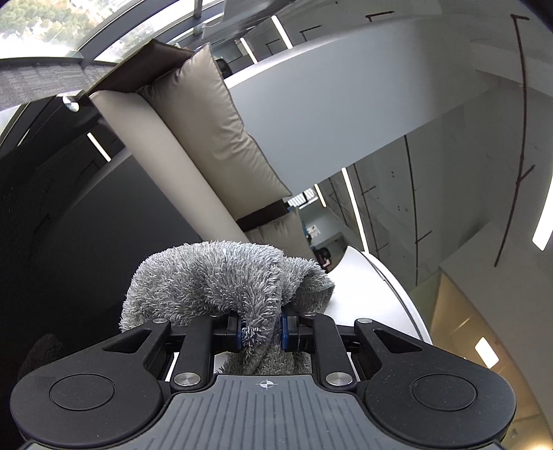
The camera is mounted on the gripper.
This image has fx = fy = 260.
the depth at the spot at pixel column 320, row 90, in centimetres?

155.3 centimetres

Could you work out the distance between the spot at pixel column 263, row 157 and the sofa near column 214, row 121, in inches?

16.0 inches

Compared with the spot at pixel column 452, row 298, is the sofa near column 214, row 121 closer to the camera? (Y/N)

Y

